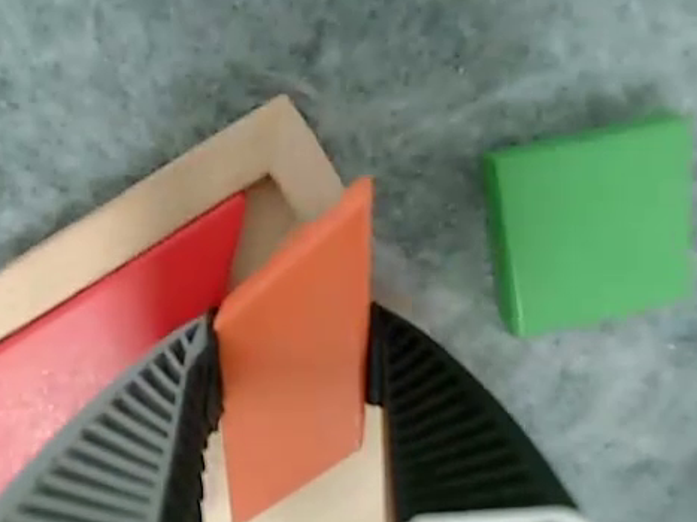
depth at the point at 60,139 (meters) = 0.119
the point at 444,273 depth (meters) = 0.141
dist the point at 444,273 to the point at 242,35 (meters) = 0.062
lens-to-point at 244,425 distance (meters) = 0.126
distance camera to the point at 370,313 (meters) = 0.121
distance camera to the point at 242,35 (meters) = 0.117
distance camera to the point at 27,155 (meters) = 0.119
the point at 370,313 / the point at 27,155 distance (meters) = 0.068
